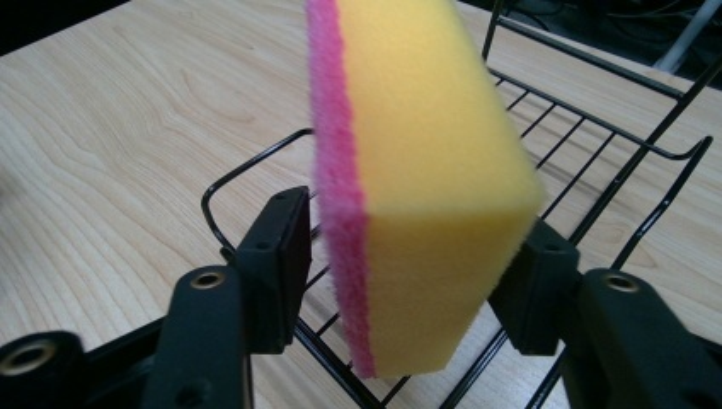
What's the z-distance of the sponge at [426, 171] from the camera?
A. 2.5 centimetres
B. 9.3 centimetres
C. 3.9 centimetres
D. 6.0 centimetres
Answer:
C
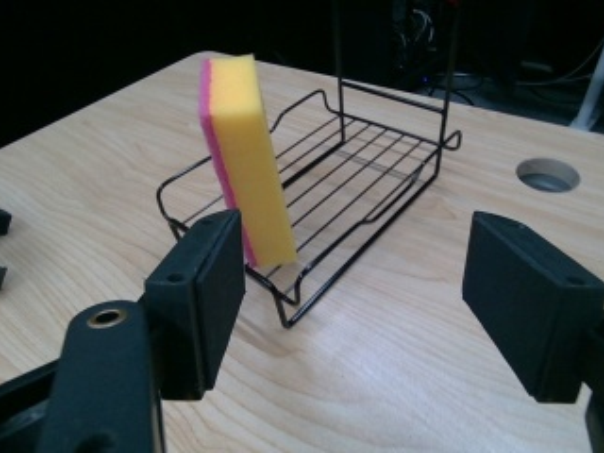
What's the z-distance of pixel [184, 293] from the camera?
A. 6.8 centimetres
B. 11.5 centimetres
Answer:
A
